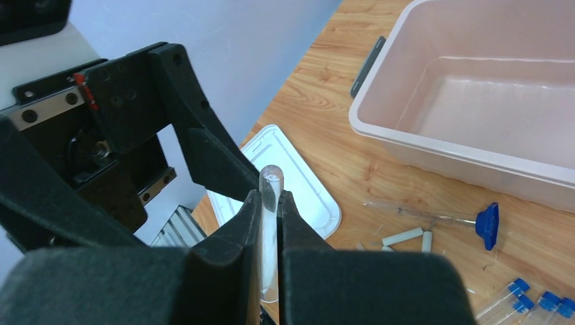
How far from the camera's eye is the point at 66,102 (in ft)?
0.467

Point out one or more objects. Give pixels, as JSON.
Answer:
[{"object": "clear uncapped test tube", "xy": [270, 179]}]

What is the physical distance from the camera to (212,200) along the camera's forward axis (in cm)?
65.3

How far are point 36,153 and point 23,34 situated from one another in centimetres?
5.7

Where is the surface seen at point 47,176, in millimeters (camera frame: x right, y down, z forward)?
(-96, 6, 117)

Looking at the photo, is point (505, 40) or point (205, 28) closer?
point (505, 40)

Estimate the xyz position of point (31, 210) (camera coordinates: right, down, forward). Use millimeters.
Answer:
(-97, 19, 110)

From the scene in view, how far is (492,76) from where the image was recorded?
422mm

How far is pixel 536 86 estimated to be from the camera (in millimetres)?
392

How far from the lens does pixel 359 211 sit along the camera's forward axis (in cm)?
46.0

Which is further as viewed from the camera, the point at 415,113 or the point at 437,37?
the point at 415,113

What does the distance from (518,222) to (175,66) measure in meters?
0.405

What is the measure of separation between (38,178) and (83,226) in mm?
25

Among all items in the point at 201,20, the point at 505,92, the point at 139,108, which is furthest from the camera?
the point at 201,20

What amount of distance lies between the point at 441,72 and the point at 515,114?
0.125 metres

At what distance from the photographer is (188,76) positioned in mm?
181

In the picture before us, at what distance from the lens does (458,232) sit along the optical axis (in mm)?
373

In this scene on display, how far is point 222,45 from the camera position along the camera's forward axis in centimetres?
62.3
